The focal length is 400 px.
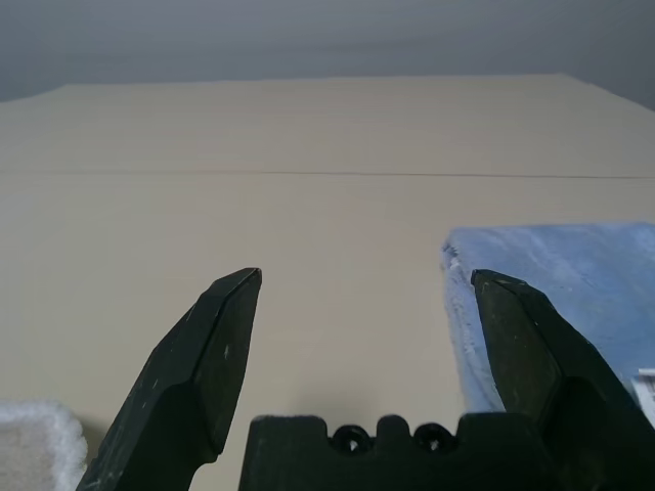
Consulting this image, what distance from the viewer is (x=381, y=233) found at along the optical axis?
305mm

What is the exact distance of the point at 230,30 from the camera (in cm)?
83.4

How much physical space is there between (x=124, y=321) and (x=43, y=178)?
1.016 ft

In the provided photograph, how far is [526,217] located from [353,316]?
189mm

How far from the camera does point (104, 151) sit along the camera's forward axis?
51.3cm

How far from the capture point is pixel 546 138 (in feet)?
1.68

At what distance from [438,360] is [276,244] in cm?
14.6

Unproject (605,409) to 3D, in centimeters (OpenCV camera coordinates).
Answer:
(4.8, 2.7, 6.8)

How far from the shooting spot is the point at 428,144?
50.0cm

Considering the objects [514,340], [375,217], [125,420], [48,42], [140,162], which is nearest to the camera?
[125,420]

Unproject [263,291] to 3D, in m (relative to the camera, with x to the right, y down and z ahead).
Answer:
(-0.036, 0.026, 0.245)

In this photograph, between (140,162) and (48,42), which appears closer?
(140,162)

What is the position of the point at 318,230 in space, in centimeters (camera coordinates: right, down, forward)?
(-0.3, -1.4, 31.2)

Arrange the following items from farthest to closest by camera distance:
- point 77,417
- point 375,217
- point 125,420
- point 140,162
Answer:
point 140,162 → point 375,217 → point 77,417 → point 125,420

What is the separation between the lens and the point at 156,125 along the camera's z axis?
0.63 m

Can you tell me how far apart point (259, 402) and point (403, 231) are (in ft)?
0.59

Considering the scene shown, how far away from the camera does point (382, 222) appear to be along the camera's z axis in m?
0.32

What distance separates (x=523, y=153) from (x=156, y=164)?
42.8 cm

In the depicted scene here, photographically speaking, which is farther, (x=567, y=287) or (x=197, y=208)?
(x=197, y=208)

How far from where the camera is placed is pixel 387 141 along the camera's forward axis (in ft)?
1.68

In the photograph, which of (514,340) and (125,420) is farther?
(514,340)

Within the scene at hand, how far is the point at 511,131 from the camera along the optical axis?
54.3 centimetres

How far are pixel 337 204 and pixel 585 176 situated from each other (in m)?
0.26
